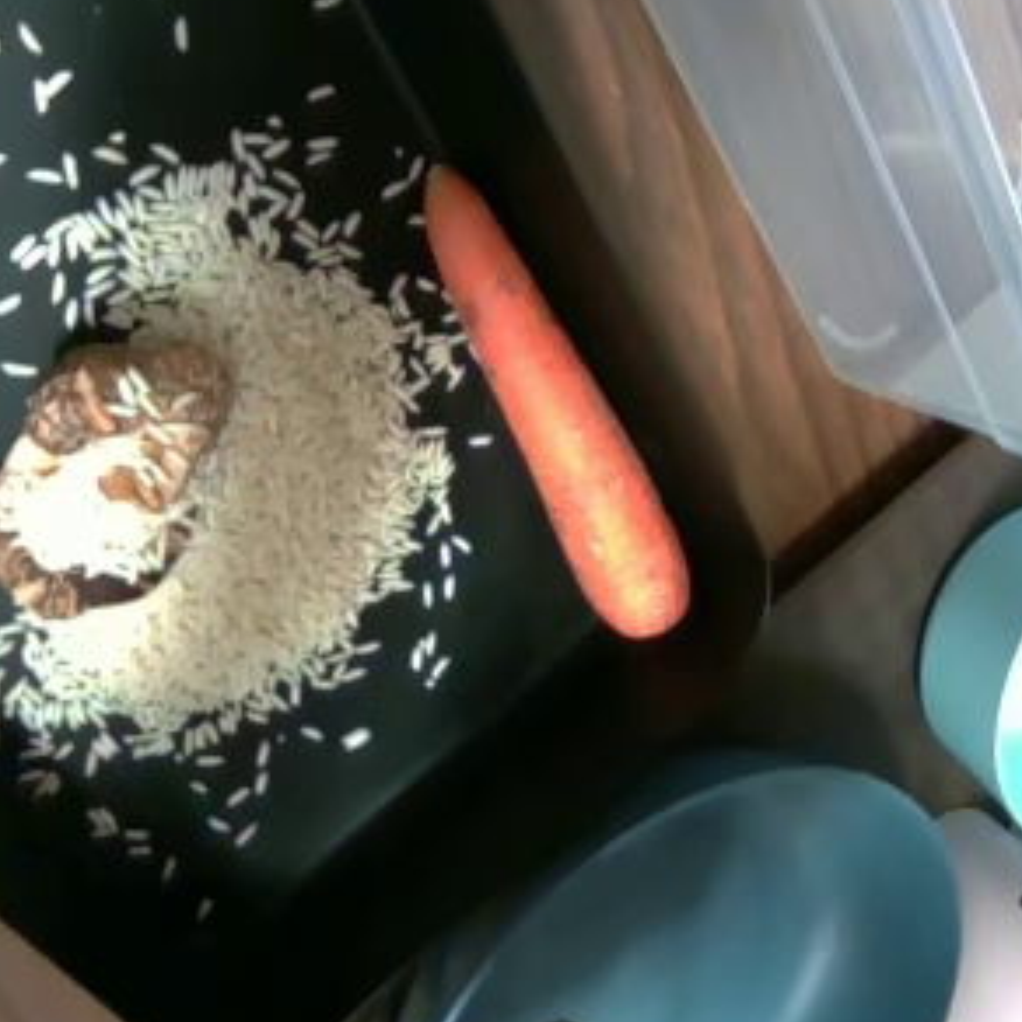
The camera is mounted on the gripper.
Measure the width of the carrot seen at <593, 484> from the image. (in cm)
2 centimetres.
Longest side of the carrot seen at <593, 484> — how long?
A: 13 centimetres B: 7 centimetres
A
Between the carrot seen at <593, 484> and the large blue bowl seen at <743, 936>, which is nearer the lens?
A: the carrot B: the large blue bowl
A
